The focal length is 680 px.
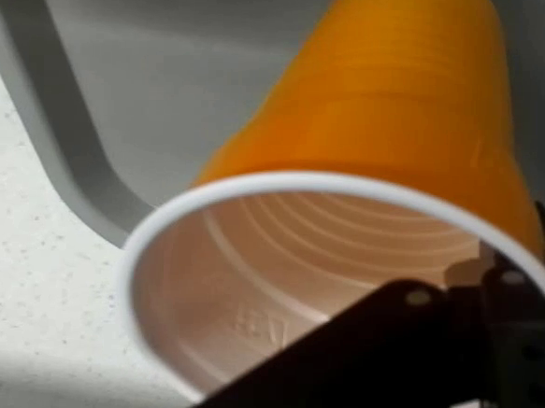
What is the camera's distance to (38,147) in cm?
30.2

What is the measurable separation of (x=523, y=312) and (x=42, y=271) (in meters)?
0.32

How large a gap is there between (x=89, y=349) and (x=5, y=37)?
0.694 ft

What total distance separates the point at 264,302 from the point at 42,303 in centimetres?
25.8

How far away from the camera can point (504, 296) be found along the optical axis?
11.2 centimetres

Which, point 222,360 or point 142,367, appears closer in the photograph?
point 222,360

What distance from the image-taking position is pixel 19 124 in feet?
1.05

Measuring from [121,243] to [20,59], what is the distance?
0.09m

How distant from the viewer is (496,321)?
103 millimetres

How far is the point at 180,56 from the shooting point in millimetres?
272

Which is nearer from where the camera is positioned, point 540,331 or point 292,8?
point 540,331

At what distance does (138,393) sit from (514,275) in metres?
0.36

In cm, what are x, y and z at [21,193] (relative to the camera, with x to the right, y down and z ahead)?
(-11.7, -0.5, 35.1)

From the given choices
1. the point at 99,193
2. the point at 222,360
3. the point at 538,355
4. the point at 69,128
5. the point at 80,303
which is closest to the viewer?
the point at 538,355

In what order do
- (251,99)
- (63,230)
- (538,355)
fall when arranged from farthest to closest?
(63,230) > (251,99) > (538,355)

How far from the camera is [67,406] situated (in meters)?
0.47

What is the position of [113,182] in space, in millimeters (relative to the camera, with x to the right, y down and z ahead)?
(-69, -10, 322)

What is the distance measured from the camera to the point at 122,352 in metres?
0.42

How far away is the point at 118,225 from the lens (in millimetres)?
325

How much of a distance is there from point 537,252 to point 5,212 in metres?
0.30

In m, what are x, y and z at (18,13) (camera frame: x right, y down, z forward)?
(-0.092, -0.071, 0.270)

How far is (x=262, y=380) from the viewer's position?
10.2cm

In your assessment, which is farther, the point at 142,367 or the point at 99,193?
the point at 142,367
